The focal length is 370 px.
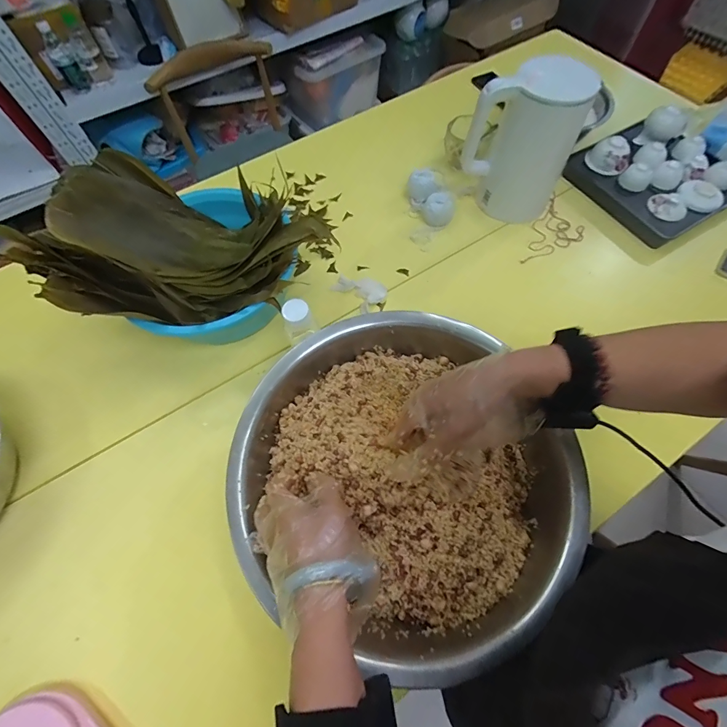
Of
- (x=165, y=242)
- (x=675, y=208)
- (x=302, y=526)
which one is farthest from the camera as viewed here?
(x=675, y=208)

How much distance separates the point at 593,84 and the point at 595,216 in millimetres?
233

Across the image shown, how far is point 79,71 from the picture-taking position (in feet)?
3.801

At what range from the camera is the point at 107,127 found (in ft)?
4.287

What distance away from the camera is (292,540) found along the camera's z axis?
31.3cm

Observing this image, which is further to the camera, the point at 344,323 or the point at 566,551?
the point at 344,323

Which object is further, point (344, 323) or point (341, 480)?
point (344, 323)

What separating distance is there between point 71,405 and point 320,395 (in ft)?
1.454

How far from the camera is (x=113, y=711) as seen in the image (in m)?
0.449

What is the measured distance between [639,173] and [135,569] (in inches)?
43.15

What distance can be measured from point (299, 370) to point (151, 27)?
4.672ft

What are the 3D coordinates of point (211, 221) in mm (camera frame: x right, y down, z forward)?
(-289, -269, 696)

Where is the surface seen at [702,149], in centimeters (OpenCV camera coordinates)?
(64.0, -40.5, 69.3)

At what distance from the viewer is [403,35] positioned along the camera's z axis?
4.881 ft

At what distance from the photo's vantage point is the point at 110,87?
4.023 ft

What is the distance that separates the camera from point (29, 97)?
1095mm

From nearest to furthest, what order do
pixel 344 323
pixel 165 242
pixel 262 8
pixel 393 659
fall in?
pixel 393 659
pixel 344 323
pixel 165 242
pixel 262 8

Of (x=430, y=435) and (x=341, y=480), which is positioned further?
(x=341, y=480)

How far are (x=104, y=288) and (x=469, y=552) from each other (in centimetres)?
57.9

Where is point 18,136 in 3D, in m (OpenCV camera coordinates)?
(-1.106, -0.727, 1.176)

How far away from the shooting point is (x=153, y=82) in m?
1.142

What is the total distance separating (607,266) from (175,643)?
0.931 metres

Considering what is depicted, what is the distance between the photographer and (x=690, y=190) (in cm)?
69.0
